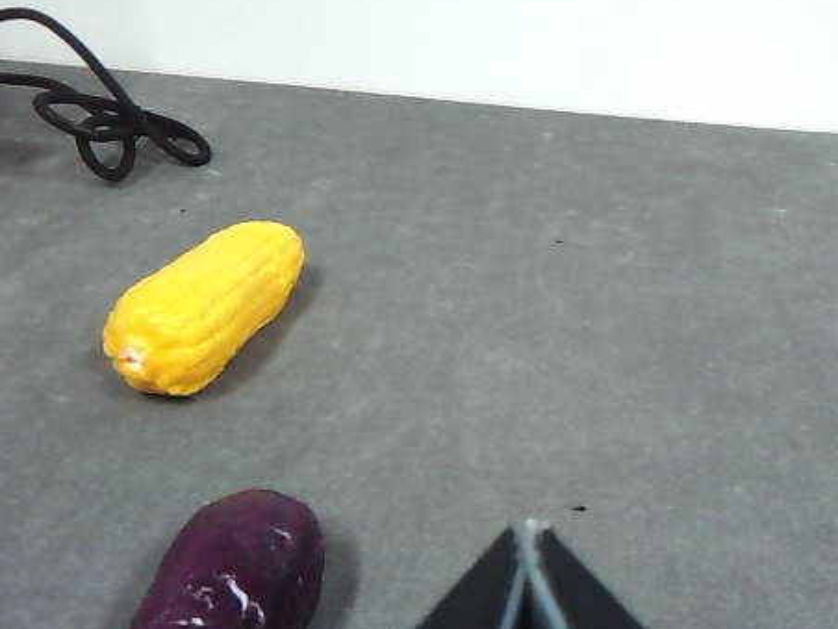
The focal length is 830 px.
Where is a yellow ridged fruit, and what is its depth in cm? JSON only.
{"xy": [175, 331], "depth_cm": 32.5}
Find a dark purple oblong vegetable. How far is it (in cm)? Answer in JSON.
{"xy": [228, 605], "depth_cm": 21.2}
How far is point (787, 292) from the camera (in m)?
0.487
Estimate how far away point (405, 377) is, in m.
0.376
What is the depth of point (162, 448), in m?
0.319
